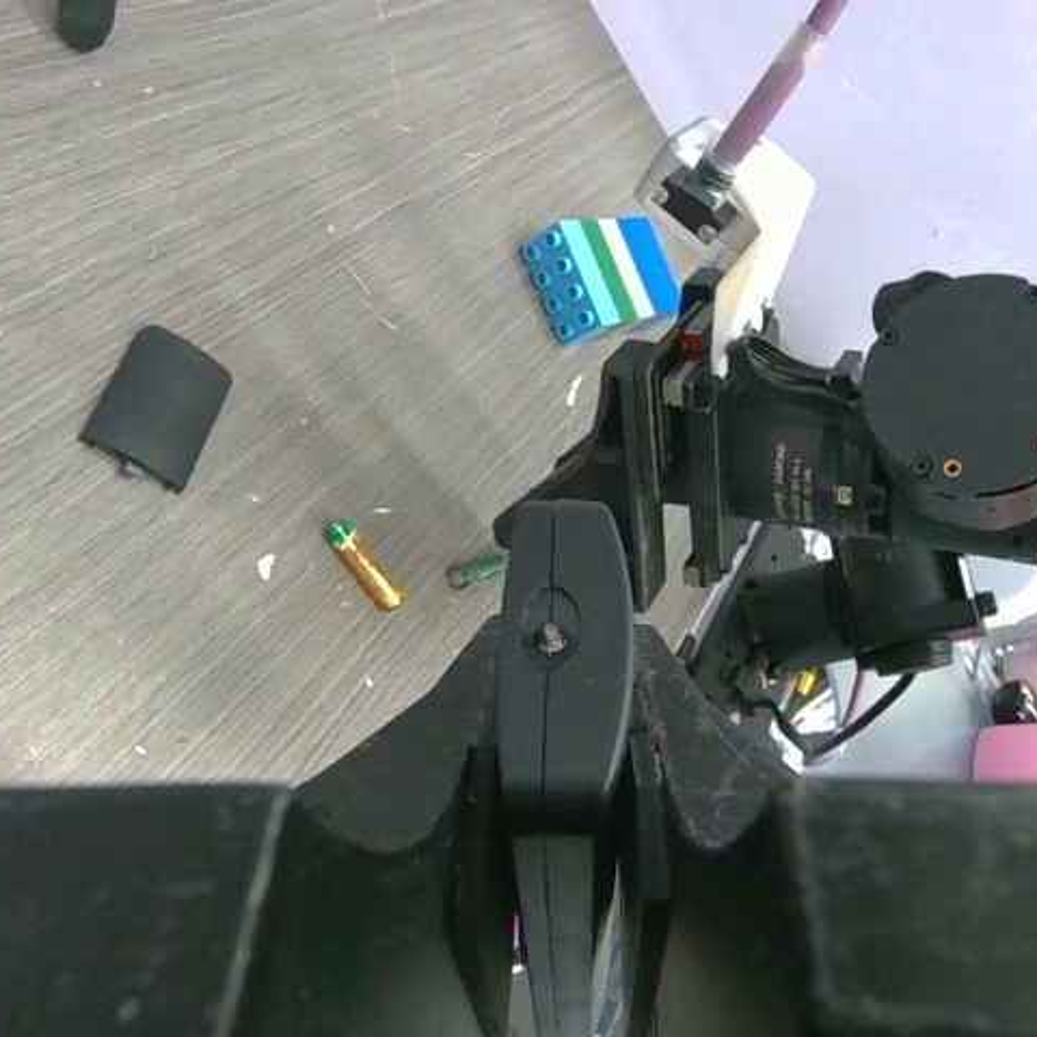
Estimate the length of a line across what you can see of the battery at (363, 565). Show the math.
Physical size ~ 4.4 cm
Edges: (332, 524), (396, 608)
Size in pixels = sqrt((396 - 332)**2 + (608 - 524)**2) = 106 px
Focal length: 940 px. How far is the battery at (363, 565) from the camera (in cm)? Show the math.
Distance from the camera = focal length * physical size / size in pixels = 940 * 4.4 / 106 = 39.0 cm
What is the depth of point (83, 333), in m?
0.333
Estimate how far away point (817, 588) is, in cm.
55.8
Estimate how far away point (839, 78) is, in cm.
67.9
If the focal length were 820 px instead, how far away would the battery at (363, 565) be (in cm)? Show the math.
Distance from the camera = focal length * physical size / size in pixels = 820 * 4.4 / 106 = 34.0 cm
